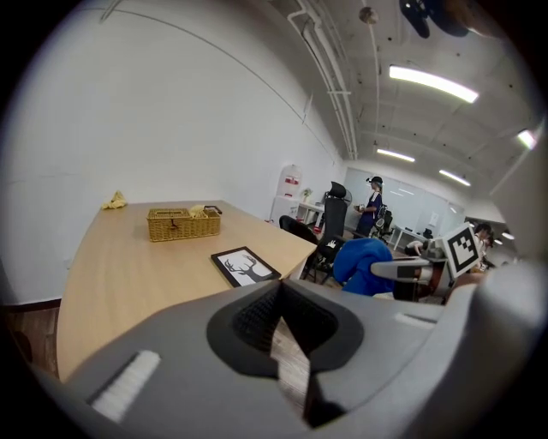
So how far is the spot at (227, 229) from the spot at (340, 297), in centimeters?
65 centimeters
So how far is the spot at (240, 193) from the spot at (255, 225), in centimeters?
73 centimeters
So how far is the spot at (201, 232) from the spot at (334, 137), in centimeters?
412 centimeters
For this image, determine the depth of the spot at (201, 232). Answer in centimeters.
52 centimeters
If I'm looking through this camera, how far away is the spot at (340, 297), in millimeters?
73 millimeters
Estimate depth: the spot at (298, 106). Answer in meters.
1.61 meters
